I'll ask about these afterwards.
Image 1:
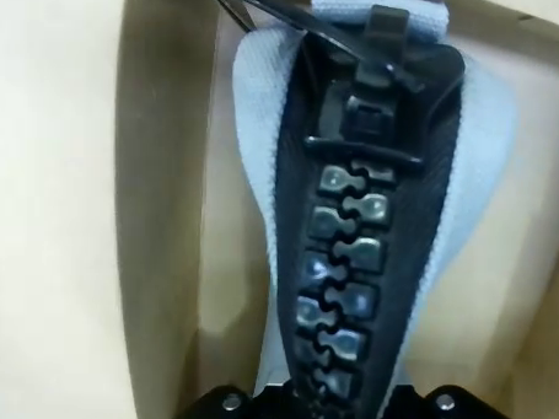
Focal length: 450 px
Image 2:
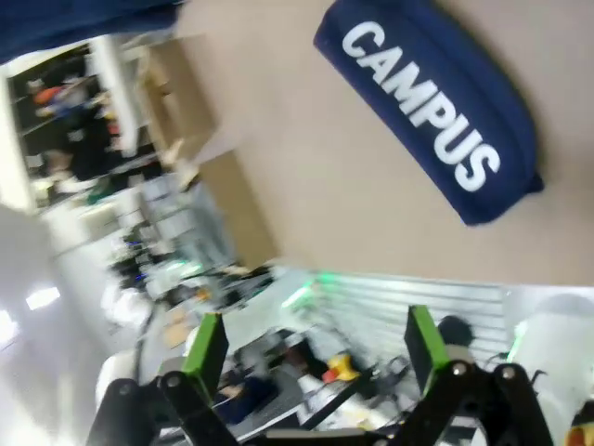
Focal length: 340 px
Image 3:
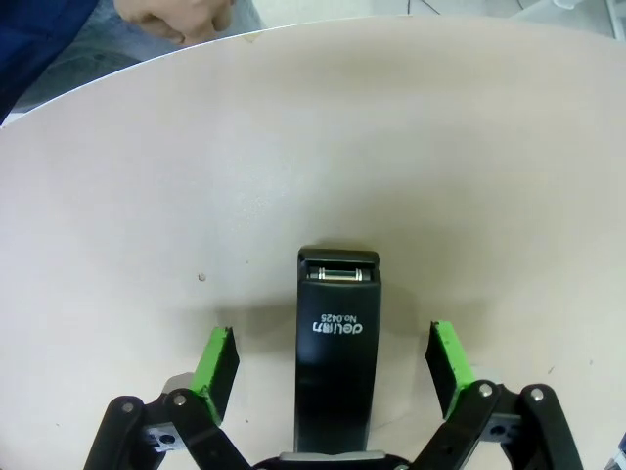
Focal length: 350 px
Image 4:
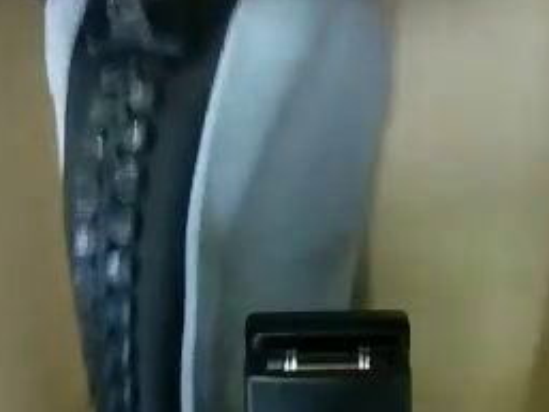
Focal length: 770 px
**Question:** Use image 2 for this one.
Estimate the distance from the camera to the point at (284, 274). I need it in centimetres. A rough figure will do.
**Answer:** 106 centimeters

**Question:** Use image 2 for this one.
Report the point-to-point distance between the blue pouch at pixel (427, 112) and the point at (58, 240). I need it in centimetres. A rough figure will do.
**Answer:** 686 centimeters

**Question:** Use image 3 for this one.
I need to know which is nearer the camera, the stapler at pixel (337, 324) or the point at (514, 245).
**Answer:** the stapler at pixel (337, 324)

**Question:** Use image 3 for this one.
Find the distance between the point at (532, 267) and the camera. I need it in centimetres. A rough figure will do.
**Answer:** 14 centimeters

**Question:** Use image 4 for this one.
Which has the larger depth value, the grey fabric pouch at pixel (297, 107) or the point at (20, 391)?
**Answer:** the point at (20, 391)

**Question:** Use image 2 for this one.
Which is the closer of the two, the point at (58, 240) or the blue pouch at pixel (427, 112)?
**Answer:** the blue pouch at pixel (427, 112)

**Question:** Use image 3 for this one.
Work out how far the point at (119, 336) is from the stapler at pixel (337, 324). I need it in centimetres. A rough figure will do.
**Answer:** 12 centimeters

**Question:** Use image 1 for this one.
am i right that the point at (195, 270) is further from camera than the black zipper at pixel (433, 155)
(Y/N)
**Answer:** Y

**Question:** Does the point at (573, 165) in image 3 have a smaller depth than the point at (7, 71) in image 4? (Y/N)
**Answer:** Y

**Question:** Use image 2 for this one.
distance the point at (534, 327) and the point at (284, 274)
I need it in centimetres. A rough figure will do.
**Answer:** 78 centimeters

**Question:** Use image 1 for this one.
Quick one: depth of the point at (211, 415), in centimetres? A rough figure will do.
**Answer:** 10 centimeters

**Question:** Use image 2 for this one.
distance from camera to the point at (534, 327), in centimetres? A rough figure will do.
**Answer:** 37 centimeters

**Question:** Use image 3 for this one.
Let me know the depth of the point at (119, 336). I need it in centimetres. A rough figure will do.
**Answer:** 16 centimeters

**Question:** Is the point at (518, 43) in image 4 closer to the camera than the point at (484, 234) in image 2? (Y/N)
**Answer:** Y

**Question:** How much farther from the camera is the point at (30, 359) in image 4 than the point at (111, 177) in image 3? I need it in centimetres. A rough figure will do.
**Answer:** 10 centimeters

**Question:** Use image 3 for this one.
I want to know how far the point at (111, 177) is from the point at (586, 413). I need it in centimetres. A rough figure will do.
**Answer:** 32 centimeters

